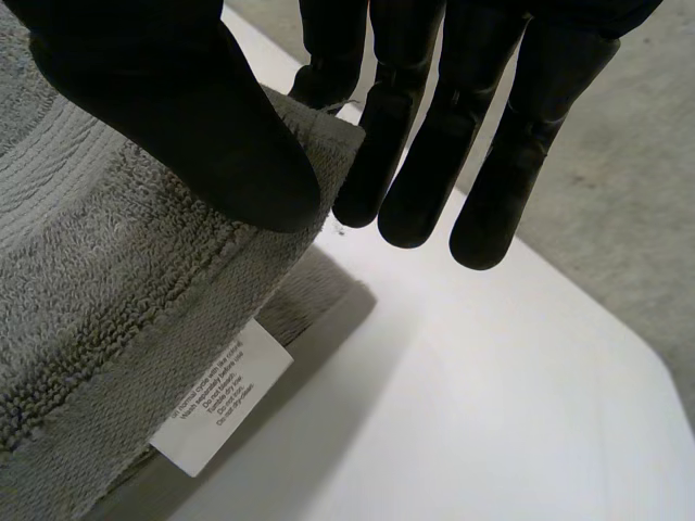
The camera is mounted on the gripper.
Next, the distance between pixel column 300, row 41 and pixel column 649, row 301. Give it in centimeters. about 61.6 centimeters
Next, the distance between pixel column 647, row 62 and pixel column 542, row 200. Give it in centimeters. about 18.8 centimeters
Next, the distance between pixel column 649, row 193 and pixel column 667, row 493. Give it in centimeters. about 33.9 centimeters
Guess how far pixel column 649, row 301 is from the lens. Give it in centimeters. about 55.5 centimeters
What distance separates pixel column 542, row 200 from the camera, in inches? about 22.6 inches
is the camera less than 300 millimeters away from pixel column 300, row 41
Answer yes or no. no
